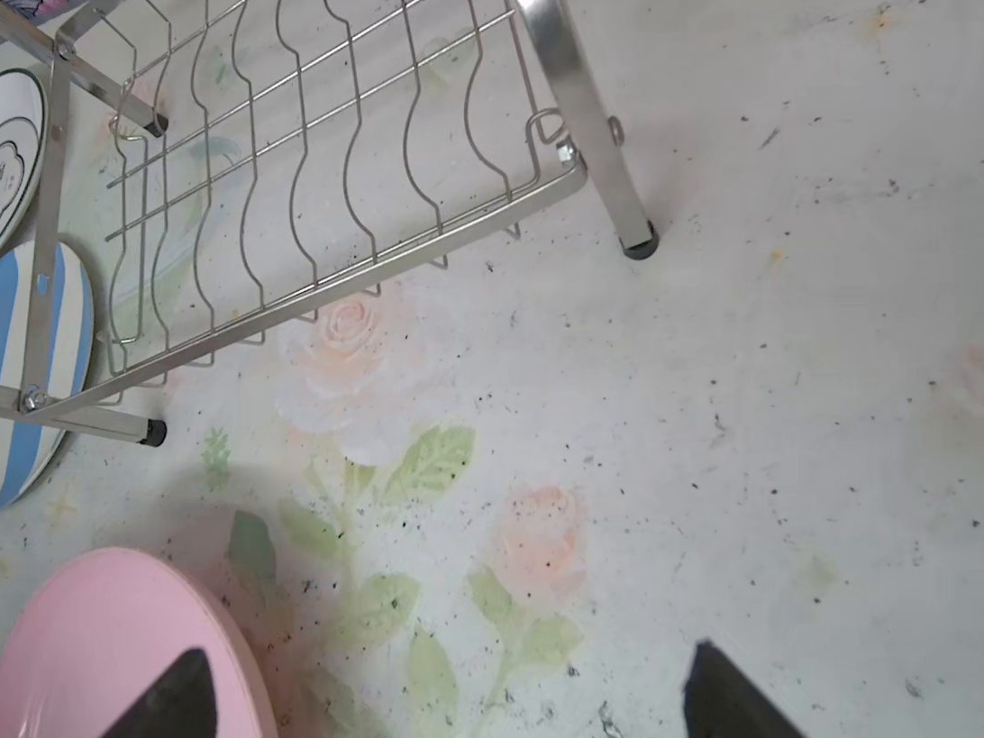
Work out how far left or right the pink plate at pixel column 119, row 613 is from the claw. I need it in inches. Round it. 6 to the left
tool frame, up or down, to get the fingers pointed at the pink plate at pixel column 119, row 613 down
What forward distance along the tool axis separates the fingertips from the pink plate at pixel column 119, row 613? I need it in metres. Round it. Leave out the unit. 0.15
